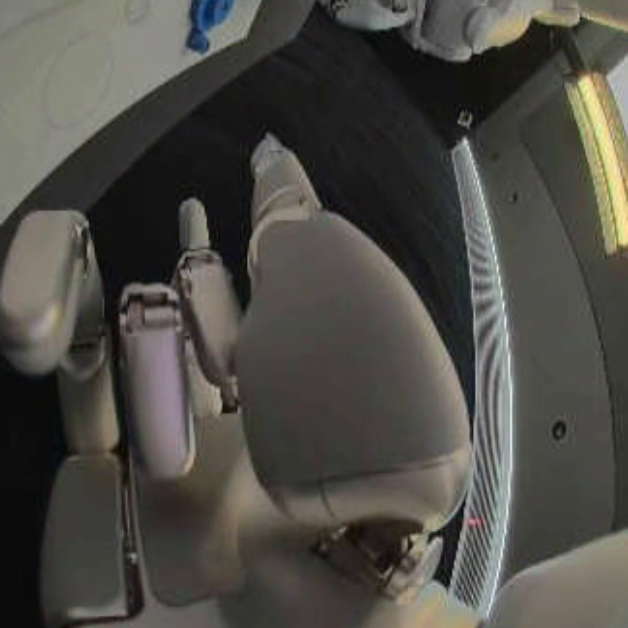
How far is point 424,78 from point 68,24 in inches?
116.09

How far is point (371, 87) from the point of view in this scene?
5.541 feet

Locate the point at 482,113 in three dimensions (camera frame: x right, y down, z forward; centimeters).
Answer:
(188.3, -156.7, 216.5)

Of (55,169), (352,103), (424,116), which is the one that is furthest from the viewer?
(424,116)

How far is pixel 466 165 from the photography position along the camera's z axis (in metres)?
2.20

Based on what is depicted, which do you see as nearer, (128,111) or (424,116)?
(128,111)

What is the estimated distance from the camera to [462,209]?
2.00 m

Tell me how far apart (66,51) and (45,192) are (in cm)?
10.8

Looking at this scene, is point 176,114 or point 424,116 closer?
point 176,114

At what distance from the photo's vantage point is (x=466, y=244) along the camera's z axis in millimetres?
1841

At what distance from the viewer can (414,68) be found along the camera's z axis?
2.05m

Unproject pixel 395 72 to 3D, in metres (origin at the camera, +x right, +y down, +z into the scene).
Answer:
(0.901, -1.840, 2.085)

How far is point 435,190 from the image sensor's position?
69.83 inches

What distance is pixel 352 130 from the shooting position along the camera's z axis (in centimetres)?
132.5

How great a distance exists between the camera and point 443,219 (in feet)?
5.61

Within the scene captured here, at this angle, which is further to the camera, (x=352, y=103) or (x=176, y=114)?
(x=352, y=103)

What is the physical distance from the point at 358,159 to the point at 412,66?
1.68m

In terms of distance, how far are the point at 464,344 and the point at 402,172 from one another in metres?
0.92

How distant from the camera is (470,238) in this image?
1.83 m

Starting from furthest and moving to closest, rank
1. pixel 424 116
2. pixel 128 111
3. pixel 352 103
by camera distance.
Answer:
pixel 424 116 → pixel 352 103 → pixel 128 111

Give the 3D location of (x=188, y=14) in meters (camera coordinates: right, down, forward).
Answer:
(-0.106, -0.218, 0.151)

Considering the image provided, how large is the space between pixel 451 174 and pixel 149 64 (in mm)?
2577

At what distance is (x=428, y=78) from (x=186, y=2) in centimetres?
284.9
